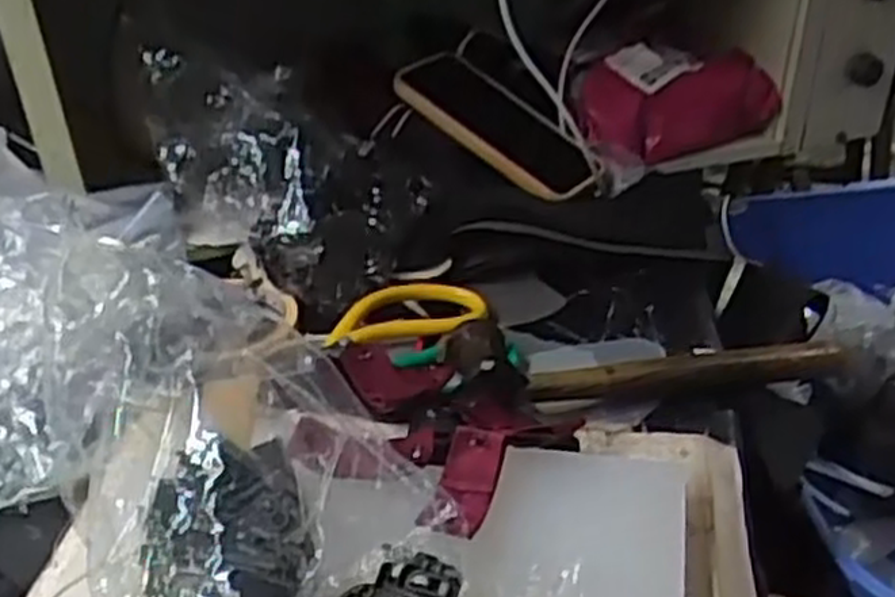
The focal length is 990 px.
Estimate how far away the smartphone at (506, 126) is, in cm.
74.8
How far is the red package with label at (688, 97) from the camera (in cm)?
81.1
